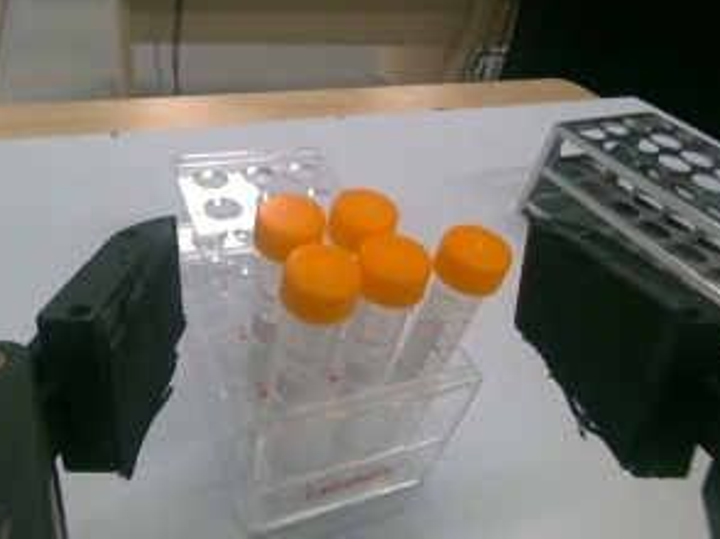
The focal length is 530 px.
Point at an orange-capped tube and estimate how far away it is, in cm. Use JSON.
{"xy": [363, 214], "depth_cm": 16.1}
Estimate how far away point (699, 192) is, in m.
0.303
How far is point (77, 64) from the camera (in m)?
2.169
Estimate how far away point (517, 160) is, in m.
0.464
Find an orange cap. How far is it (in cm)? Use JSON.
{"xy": [319, 287], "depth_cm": 13.5}
